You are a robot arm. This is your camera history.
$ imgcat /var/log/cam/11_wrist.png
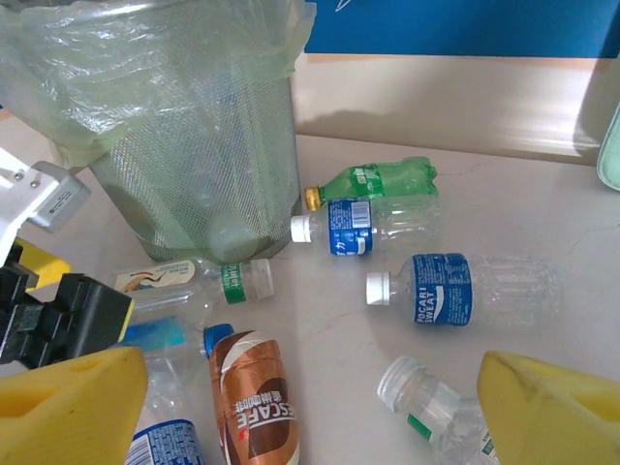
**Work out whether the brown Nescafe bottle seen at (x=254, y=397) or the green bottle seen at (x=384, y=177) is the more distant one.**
the green bottle

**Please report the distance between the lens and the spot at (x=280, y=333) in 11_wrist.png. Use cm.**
37 centimetres

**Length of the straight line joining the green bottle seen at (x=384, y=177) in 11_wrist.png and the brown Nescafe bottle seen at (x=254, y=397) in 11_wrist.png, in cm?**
28 centimetres

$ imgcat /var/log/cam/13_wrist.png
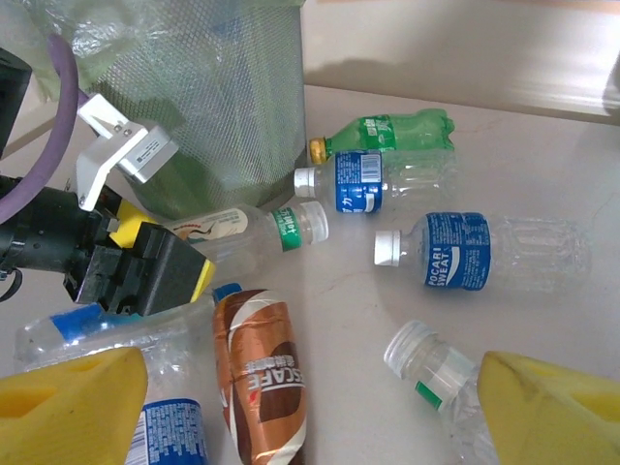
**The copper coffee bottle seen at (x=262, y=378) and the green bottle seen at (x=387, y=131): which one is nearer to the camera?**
the copper coffee bottle

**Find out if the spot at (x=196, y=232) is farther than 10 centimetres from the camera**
yes

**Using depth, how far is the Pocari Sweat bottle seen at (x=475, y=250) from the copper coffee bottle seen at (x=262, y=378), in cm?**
18 centimetres

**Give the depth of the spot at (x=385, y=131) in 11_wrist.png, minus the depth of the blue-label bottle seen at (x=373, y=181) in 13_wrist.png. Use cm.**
27 centimetres

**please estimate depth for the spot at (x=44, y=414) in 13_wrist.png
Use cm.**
6 centimetres

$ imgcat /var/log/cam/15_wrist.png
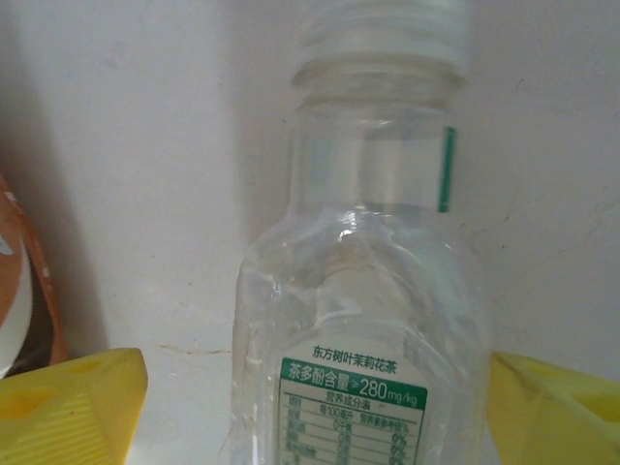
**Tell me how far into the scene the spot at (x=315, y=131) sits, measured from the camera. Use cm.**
12 centimetres

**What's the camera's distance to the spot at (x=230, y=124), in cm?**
13 centimetres

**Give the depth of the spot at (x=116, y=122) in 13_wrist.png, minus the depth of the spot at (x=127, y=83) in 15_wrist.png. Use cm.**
12 centimetres

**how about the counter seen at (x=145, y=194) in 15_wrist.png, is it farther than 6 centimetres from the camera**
yes

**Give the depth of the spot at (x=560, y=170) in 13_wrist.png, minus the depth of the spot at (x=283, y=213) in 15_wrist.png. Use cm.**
29 centimetres

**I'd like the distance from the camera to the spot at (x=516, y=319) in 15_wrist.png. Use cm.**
12 centimetres

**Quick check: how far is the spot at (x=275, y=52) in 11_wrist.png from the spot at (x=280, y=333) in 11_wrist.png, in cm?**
25 centimetres

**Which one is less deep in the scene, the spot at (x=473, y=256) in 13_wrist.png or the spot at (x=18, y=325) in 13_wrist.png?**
the spot at (x=473, y=256) in 13_wrist.png

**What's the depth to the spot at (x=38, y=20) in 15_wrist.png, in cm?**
14 centimetres

